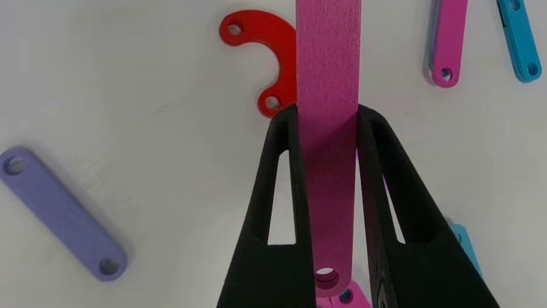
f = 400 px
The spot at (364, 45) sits 26.2 centimetres from the camera.
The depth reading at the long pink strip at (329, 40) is 11.1 centimetres.
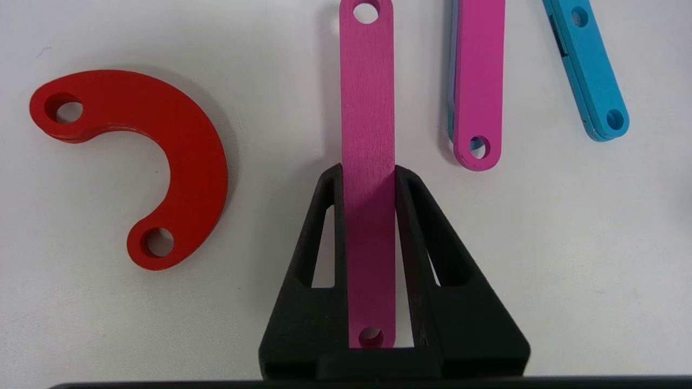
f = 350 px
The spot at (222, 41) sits 12.9 centimetres from the camera.
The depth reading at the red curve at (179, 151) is 11.8 centimetres.
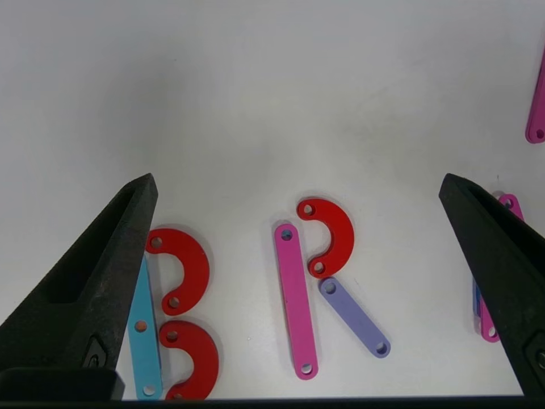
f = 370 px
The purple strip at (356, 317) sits 31.8 centimetres from the camera.
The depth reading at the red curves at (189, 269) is 29.6 centimetres.
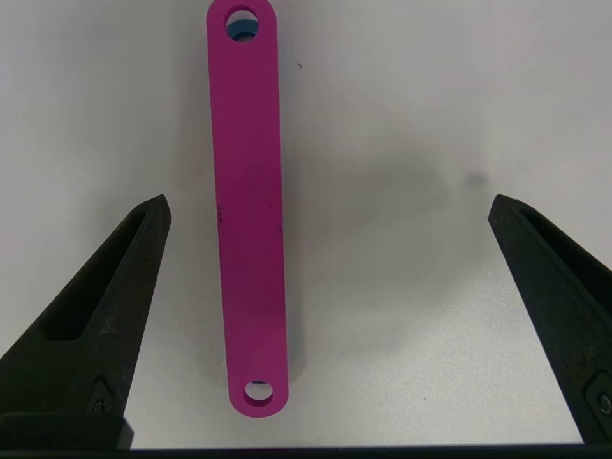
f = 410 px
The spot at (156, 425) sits 15.0 centimetres from the camera.
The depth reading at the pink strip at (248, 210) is 11.9 centimetres.
